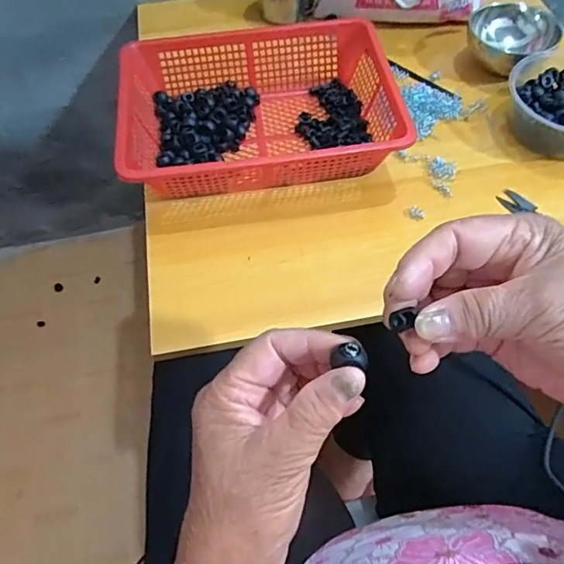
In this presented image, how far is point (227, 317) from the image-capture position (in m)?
0.500

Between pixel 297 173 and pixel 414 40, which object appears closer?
pixel 297 173

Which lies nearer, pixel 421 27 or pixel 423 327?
pixel 423 327

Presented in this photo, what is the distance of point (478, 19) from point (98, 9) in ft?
1.925

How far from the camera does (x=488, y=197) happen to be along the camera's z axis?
21.43 inches

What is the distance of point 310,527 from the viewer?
1.433ft

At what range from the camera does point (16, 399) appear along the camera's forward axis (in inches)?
38.45

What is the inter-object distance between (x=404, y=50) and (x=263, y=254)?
39.5 centimetres

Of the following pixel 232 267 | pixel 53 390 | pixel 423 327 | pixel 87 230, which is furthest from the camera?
pixel 87 230

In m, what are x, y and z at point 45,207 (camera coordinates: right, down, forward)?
(-0.509, -0.161, 1.071)

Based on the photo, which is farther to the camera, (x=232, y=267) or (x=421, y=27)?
(x=421, y=27)

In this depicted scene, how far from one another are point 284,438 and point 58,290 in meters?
0.985

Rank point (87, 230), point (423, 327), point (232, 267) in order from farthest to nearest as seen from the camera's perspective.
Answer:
point (87, 230) → point (232, 267) → point (423, 327)

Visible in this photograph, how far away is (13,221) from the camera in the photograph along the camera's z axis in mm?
1085

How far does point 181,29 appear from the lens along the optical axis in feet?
2.427

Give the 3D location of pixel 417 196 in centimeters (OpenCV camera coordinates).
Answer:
(14.9, -9.4, 54.6)

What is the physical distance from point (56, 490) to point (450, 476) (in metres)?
0.700

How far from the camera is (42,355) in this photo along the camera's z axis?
1.021 m

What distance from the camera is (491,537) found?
294 millimetres

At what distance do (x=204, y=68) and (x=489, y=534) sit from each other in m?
0.585

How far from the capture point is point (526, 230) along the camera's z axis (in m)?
0.232

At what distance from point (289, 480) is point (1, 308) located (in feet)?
3.411

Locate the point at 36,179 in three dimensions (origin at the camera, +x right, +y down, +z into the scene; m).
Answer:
(-0.495, -0.207, 1.005)
